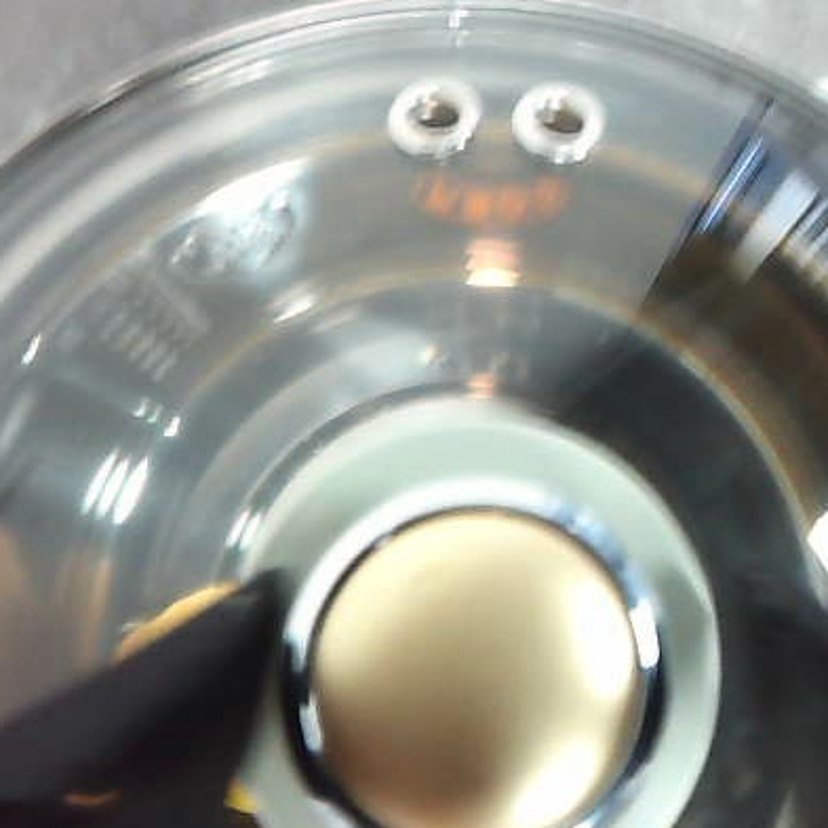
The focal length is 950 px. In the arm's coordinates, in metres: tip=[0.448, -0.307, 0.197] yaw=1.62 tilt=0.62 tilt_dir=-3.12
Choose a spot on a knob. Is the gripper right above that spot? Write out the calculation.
Knob: at (475, 685)
Going straight down, the gripper lands at: (508, 597)
Offset right in the picture: about -0.004 m
Offset up in the picture: about -0.012 m
Picture right, in the arm's axes = (cos(yaw), sin(yaw)) = (cos(1.62), sin(1.62)) = (-0.049, 0.999)
Picture up, in the arm's axes = (-sin(yaw), cos(yaw)) = (-0.999, -0.049)
Move = offset right * picture right + offset up * picture up = -0.004 * (-0.049, 0.999) + (-0.012) * (-0.999, -0.049) = (0.012, -0.003) m
Target = tip + move = (0.448, -0.307) + (0.012, -0.003) = (0.460, -0.310) m
Length of the move = sqrt(0.012^2 + (-0.003)^2) = 0.012 m
Lined up (within 0.02 m)? 0.012 < 0.02, so yes
